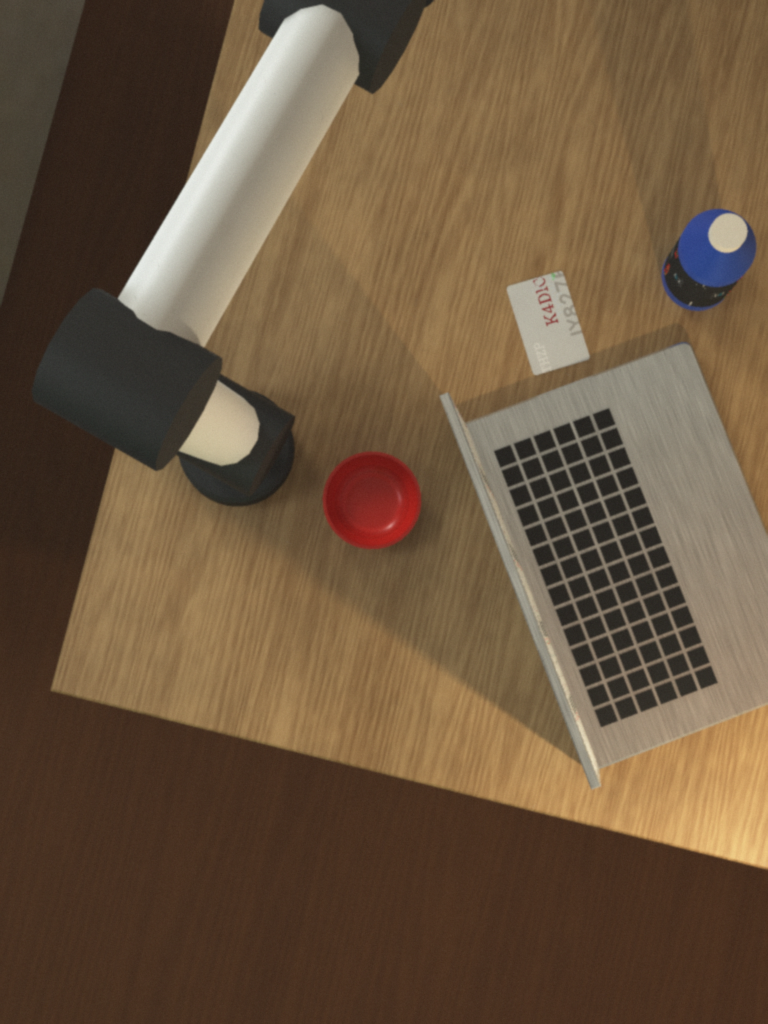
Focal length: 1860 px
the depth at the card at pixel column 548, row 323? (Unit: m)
1.70
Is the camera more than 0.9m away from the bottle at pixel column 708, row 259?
yes
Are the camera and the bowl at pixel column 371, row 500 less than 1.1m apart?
no
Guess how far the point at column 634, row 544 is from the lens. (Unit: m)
1.66
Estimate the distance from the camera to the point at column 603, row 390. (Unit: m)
1.68
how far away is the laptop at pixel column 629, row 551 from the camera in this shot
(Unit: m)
1.66
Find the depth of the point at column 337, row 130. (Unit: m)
1.72
